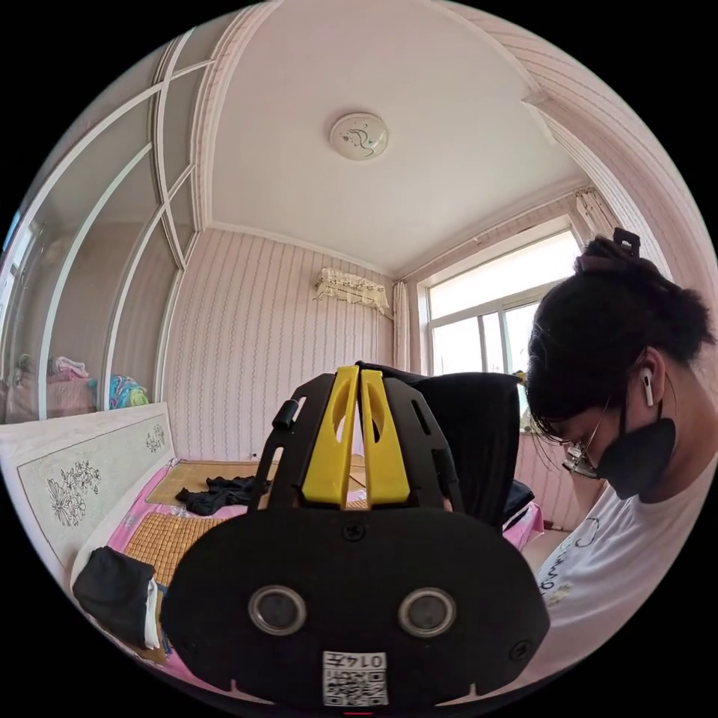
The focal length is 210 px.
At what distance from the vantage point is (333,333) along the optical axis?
3560mm

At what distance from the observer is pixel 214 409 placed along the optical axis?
2550 mm

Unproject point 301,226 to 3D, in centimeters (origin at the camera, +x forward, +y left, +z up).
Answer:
(287.1, 96.1, 224.8)

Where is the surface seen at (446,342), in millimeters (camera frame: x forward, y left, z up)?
(3821, -1616, 460)

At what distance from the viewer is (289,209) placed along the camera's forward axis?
247.6 cm

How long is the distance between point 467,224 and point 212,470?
17.057 ft

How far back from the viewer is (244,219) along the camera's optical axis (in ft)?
8.31

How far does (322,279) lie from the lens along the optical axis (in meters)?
3.33

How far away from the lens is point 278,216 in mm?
2592

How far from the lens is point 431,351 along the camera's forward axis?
13.017 ft

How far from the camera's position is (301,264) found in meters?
3.28

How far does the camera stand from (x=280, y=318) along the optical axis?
3085mm

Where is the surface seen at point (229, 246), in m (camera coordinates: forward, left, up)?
(2.653, 2.117, 1.915)

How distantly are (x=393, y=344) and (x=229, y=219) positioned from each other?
3775mm

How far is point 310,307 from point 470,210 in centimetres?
298.2

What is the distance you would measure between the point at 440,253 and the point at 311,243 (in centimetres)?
237.7

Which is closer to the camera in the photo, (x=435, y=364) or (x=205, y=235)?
(x=205, y=235)

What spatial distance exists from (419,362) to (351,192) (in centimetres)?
303.3

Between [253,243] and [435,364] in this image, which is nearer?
[253,243]

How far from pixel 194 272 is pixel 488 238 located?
4590 millimetres
